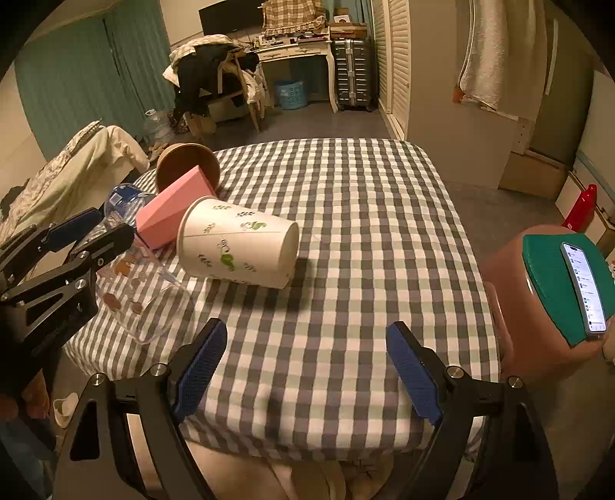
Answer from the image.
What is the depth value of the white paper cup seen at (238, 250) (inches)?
6
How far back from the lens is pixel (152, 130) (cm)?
190
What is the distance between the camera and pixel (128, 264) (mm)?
131
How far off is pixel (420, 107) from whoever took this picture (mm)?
780
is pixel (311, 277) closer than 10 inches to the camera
Yes.
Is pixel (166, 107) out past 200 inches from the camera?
No.
